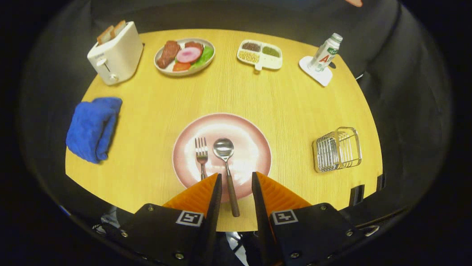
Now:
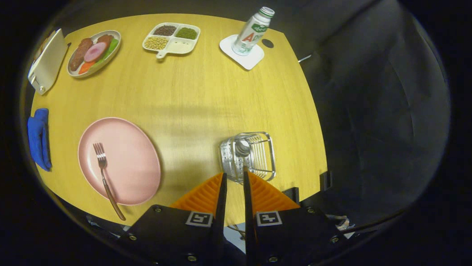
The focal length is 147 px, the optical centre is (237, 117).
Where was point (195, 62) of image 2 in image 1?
[284, 77]
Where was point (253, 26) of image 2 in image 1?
[328, 49]
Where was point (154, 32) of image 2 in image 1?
[243, 47]
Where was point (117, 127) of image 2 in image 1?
[227, 122]
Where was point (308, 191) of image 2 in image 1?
[369, 190]
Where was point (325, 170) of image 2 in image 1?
[381, 172]
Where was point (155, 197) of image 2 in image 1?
hidden
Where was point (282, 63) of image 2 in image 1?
[345, 81]
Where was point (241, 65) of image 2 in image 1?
[318, 82]
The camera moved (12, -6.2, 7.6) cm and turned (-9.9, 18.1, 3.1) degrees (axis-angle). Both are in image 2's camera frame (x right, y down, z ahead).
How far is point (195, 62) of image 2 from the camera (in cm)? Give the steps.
Match in image 1: (284, 77)
Lens distortion: too large to triangulate
Estimated depth ≈ 36.9 cm
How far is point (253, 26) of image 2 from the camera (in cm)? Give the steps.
Match in image 1: (328, 49)
Lens distortion: too large to triangulate
Estimated depth ≈ 31.3 cm
